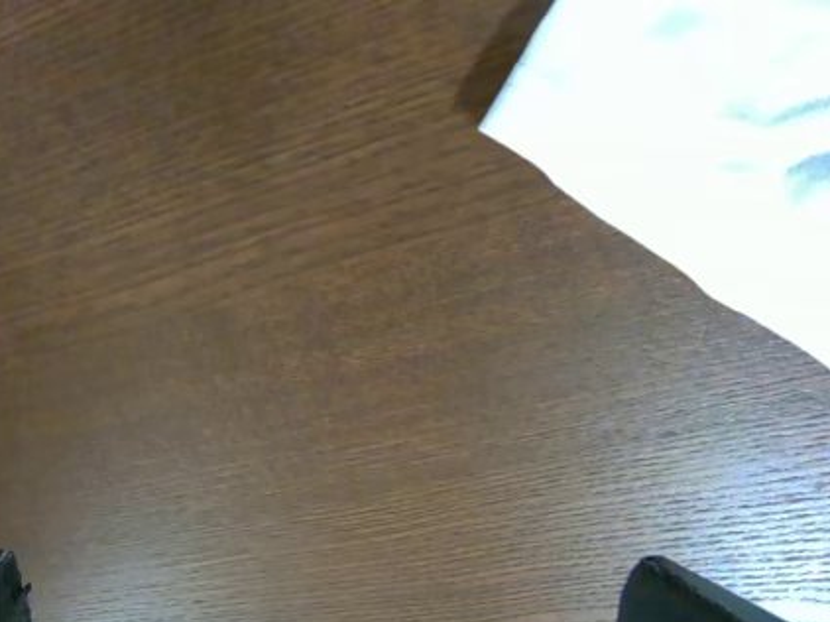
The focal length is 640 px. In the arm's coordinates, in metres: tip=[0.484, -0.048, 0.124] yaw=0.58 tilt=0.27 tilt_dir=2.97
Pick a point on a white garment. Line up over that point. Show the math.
White garment: at (742, 124)
Where the gripper would land: (401, 364)
Error right in the image ≈ 0.092 m
Error up in the image ≈ 0.075 m
Image right, in the arm's axes = (cos(yaw), sin(yaw)) = (cos(0.58), sin(0.58)) = (0.836, 0.548)
Image up, in the arm's axes = (-sin(yaw), cos(yaw)) = (-0.548, 0.836)
Move = error right × image right + error up × image up = 0.092 × (0.836, 0.548) + 0.075 × (-0.548, 0.836) = (0.036, 0.113) m
Target = tip + move = (0.484, -0.048) + (0.036, 0.113) = (0.520, 0.065) m
Length of the move = √(0.036² + 0.113²) = 0.119 m
Lined up already (within 0.02 m)? 0.119 ≥ 0.02, so no
